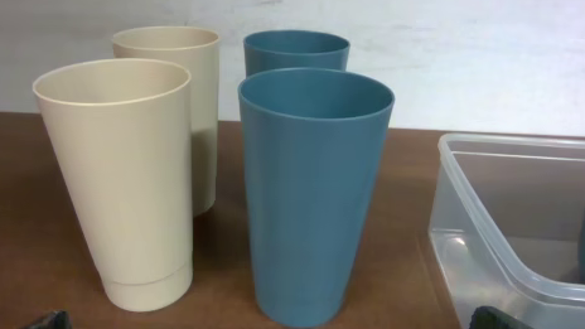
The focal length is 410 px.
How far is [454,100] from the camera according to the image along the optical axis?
613 millimetres

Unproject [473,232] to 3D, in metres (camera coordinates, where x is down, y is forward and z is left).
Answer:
(0.045, 0.269, -0.118)

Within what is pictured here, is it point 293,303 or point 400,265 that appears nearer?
point 293,303

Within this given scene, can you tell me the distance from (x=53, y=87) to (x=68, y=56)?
40.2cm

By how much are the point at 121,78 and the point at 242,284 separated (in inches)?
7.14

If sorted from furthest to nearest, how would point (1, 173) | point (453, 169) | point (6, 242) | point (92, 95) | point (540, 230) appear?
point (1, 173) → point (540, 230) → point (6, 242) → point (453, 169) → point (92, 95)

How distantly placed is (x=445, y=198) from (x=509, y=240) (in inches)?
4.32

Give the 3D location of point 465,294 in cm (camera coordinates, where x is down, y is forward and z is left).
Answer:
(9.5, 29.7, -12.6)

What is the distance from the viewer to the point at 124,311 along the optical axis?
0.295 m

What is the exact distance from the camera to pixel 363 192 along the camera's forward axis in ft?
0.786

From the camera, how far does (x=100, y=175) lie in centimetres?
23.1

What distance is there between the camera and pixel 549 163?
363 millimetres

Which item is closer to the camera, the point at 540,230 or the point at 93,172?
the point at 93,172

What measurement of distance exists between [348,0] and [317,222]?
1.324 ft

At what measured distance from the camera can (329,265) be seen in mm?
262

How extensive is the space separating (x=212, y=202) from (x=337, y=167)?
23.5cm

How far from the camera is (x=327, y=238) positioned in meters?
0.246

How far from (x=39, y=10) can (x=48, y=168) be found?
0.238 m

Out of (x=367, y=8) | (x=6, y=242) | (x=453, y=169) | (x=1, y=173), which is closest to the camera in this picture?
(x=453, y=169)

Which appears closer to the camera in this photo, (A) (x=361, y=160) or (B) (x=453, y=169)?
(A) (x=361, y=160)

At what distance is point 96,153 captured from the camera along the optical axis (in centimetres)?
22.2

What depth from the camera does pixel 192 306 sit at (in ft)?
0.997

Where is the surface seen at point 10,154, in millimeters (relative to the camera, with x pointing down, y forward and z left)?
(-13, 502, 357)
